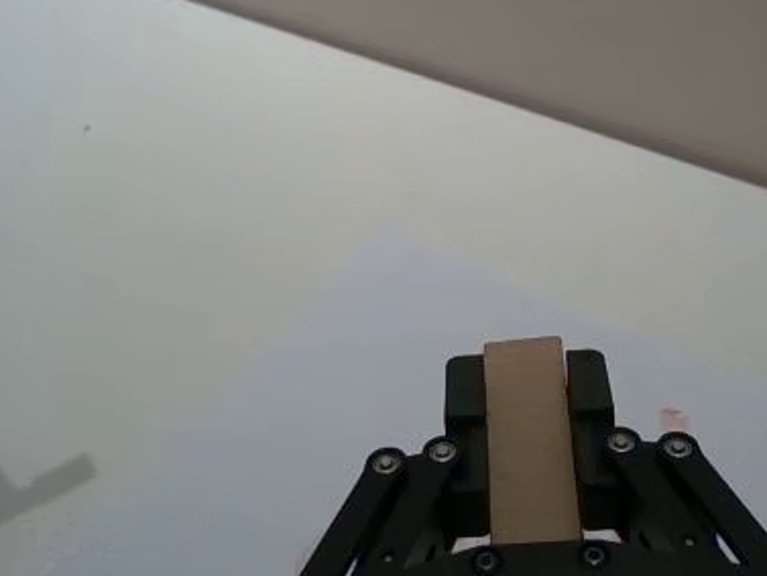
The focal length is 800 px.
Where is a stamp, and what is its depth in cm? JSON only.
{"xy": [527, 442], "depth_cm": 15.1}
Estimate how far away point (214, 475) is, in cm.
29.9
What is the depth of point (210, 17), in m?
0.519
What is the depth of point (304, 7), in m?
0.517
